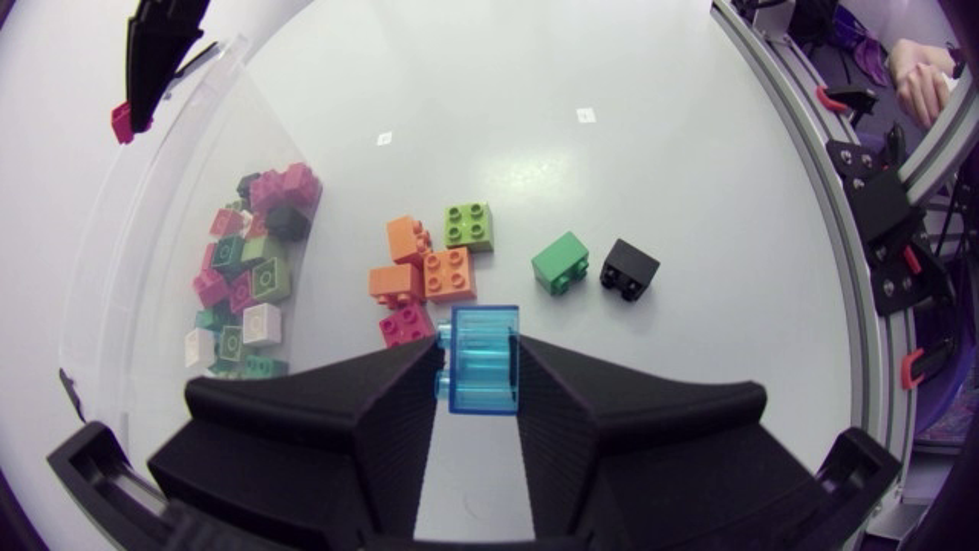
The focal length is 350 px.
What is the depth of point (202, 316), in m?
0.168
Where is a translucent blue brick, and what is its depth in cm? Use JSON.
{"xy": [478, 351], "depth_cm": 9.6}
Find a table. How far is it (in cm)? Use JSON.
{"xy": [689, 153], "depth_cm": 24.6}
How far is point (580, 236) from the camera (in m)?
0.242
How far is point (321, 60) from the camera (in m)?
0.449
